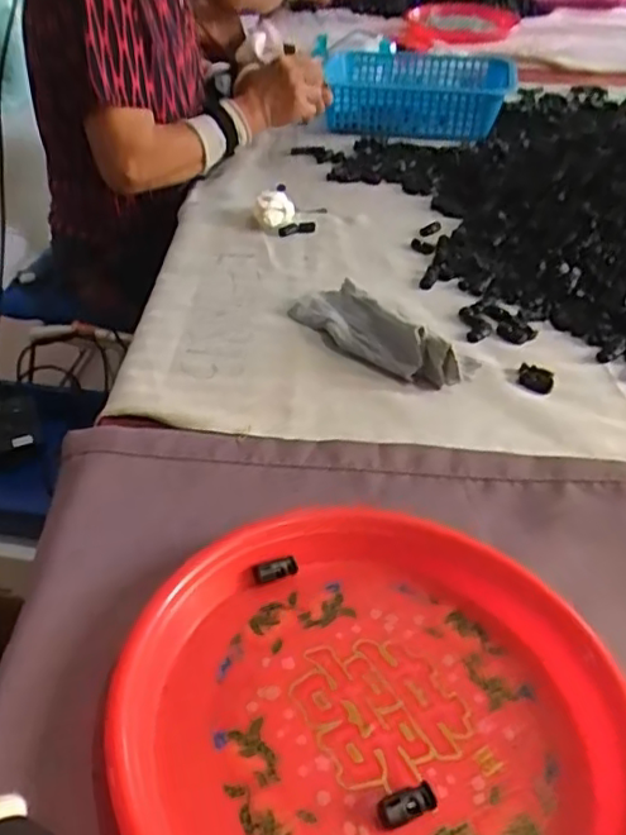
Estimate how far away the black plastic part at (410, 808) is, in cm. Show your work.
Edges: (378, 818), (434, 793)
Real span ~ 2.9 cm
Apparent span = sqrt((434 - 378)**2 + (818 - 793)**2) = 61 px
Focal length ~ 720 px
Depth = focal length * real span / apparent span = 720 * 2.9 / 61 = 34.2 cm
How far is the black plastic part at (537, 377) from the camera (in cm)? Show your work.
Edges: (516, 372), (553, 386)
Real span ~ 3.3 cm
Apparent span = sqrt((553 - 516)**2 + (386 - 372)**2) = 40 px
Depth = focal length * real span / apparent span = 720 * 3.3 / 40 = 59.4 cm
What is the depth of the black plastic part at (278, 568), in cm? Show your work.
Edges: (253, 577), (297, 563)
Real span ~ 2.8 cm
Apparent span = sqrt((297 - 253)**2 + (577 - 563)**2) = 46 px
Depth = focal length * real span / apparent span = 720 * 2.8 / 46 = 43.8 cm
